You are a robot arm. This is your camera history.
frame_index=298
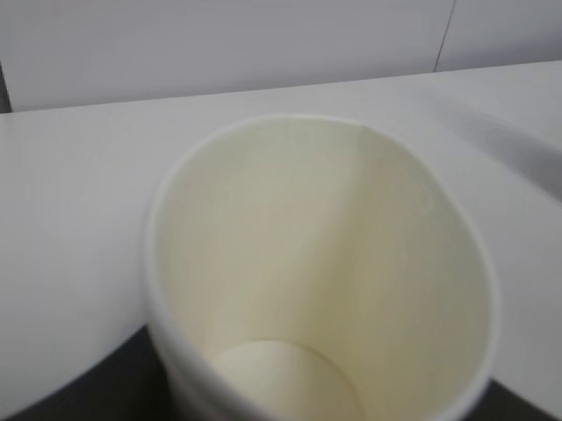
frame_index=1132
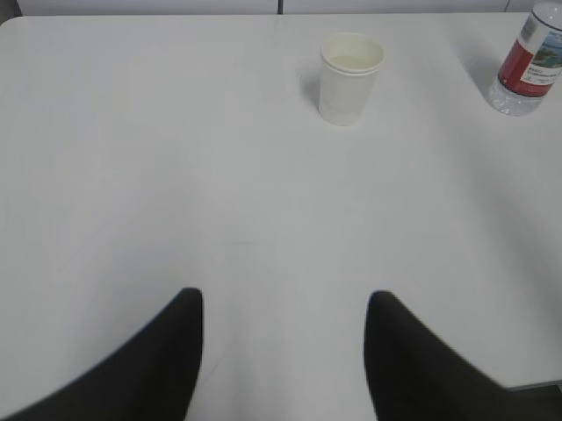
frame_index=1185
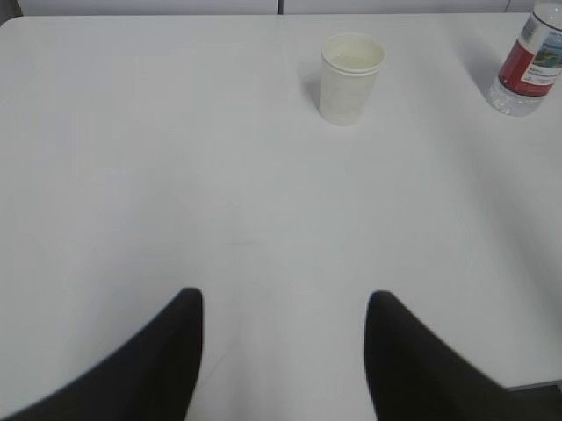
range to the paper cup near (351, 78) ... 46 cm.
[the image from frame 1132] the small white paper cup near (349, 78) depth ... 46 cm.
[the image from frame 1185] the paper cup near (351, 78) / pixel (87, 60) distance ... 36 cm.
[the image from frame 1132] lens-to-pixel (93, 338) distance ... 34 cm.
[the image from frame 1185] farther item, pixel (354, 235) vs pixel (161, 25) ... Pixel (161, 25).
